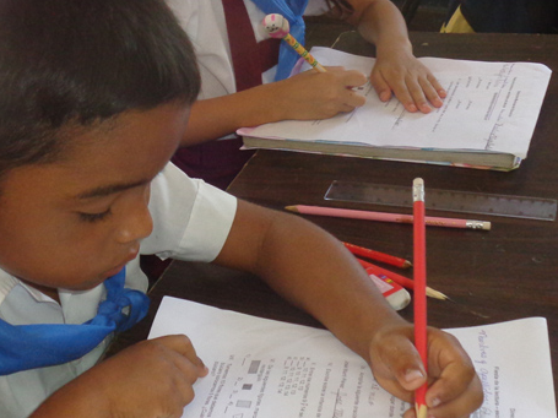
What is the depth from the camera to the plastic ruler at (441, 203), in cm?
93.8
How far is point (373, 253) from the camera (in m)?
0.859
